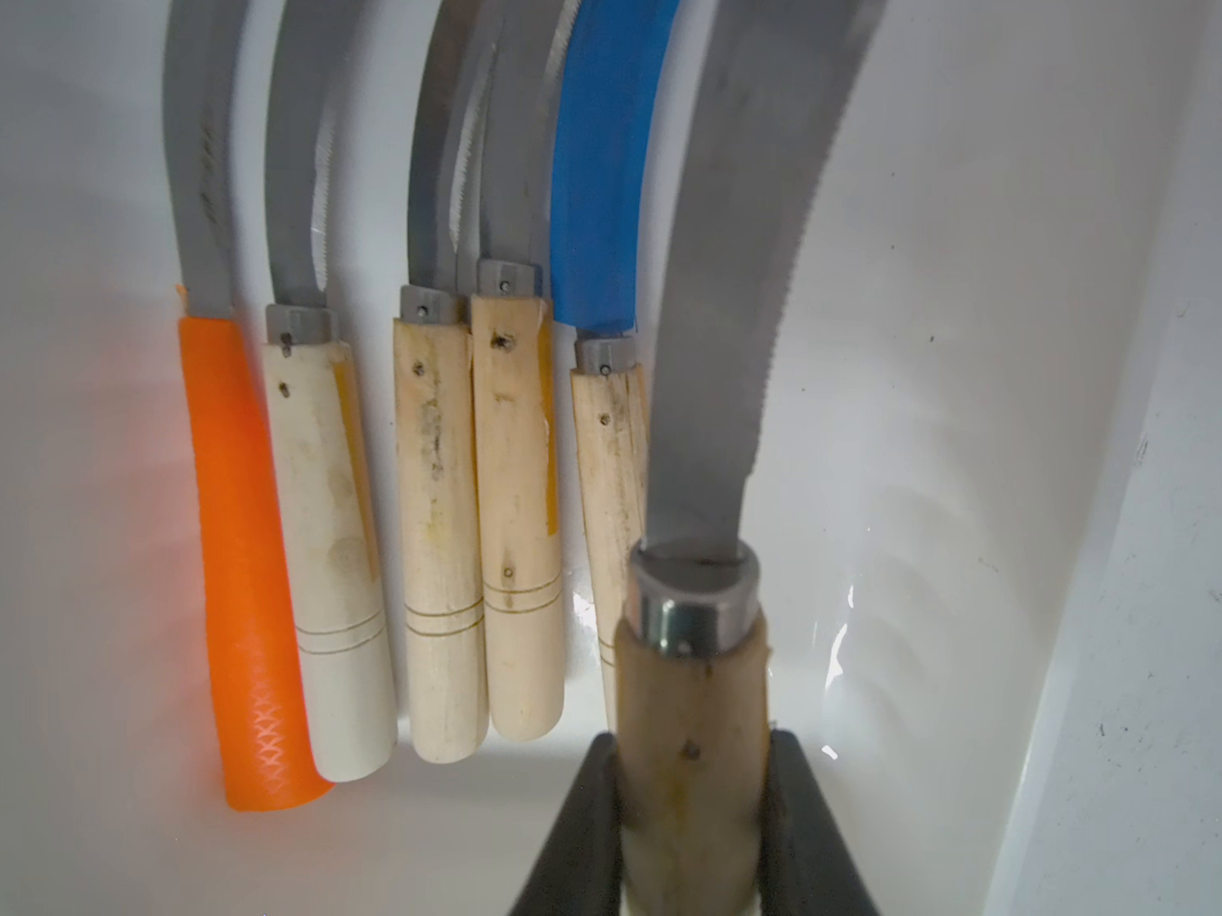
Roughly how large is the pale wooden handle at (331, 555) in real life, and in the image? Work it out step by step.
Physical span ≈ 13.4 cm
Opposite edges: (305, 345), (359, 777)
Apparent span = √((359 − 305)² + (777 − 345)²) = 435 px
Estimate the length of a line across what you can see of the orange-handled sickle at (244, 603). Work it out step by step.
Physical span ≈ 14.8 cm
Opposite edges: (193, 317), (281, 808)
Apparent span = √((281 − 193)² + (808 − 317)²) = 499 px
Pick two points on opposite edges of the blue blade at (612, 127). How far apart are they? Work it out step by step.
Physical span ≈ 2.4 cm
Opposite edges: (558, 118), (648, 134)
Apparent span = √((648 − 558)² + (134 − 118)²) = 91 px
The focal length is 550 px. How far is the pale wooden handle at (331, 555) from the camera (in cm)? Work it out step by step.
Distance from the camera = focal length × physical span / apparent span = 550 × 13.4 / 435 = 16.9 cm
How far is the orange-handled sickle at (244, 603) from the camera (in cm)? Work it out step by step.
Distance from the camera = focal length × physical span / apparent span = 550 × 14.8 / 499 = 16.3 cm
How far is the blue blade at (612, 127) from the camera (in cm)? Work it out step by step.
Distance from the camera = focal length × physical span / apparent span = 550 × 2.4 / 91 = 14.5 cm
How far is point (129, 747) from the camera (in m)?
0.149
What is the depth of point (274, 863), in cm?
17.2
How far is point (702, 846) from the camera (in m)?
0.069
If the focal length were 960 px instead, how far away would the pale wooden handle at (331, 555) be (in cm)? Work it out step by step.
Distance from the camera = focal length × physical span / apparent span = 960 × 13.4 / 435 = 29.6 cm
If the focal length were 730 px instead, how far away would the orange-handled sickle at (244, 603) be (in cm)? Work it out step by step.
Distance from the camera = focal length × physical span / apparent span = 730 × 14.8 / 499 = 21.7 cm
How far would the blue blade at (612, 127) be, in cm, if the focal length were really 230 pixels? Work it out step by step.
Distance from the camera = focal length × physical span / apparent span = 230 × 2.4 / 91 = 6.1 cm
